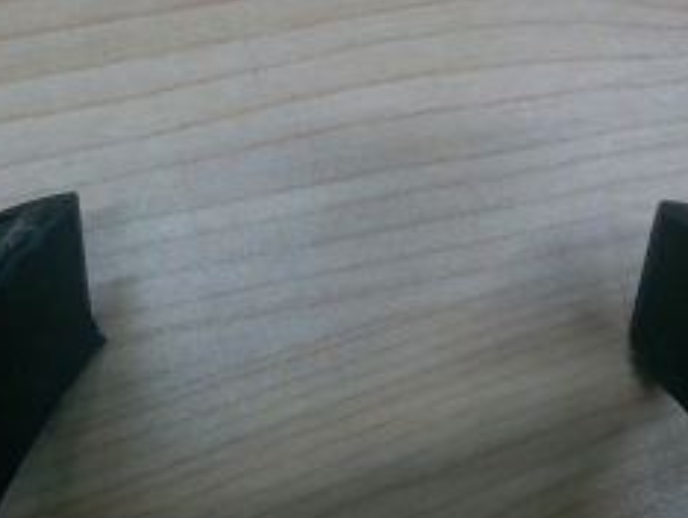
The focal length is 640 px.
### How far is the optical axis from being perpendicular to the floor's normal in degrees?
69 deg

